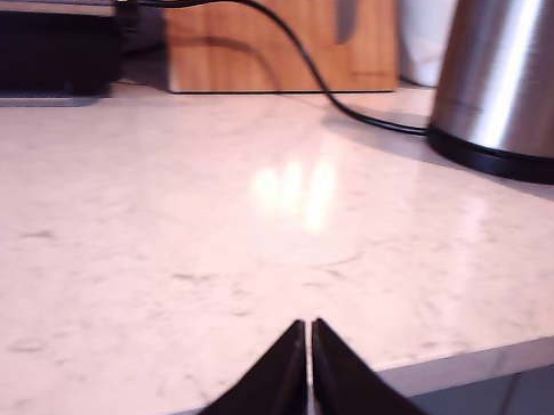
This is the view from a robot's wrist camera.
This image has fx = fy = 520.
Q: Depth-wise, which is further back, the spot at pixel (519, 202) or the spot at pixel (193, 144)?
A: spot at pixel (193, 144)
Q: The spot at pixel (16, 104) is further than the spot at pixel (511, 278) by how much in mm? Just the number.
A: 227
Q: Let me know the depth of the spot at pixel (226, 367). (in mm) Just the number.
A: 193
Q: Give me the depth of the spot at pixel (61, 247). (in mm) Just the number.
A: 264
